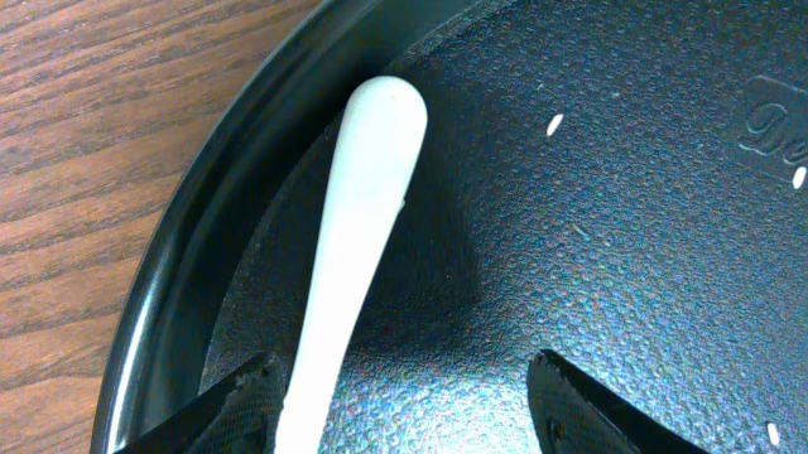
- What up/down adjustment of the end effector, in its own frame, centers it on the white utensil handle, in cm? No need to be exact.
- up: 5 cm
- how far forward along the gripper's axis is the white utensil handle relative to the finger tips
Measure in cm. No need to be exact.
- 4 cm
